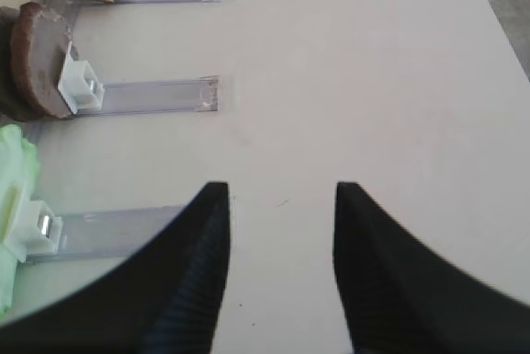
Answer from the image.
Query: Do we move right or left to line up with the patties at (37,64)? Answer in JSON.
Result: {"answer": "left"}
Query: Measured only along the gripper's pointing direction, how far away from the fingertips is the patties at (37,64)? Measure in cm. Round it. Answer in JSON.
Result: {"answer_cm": 21}
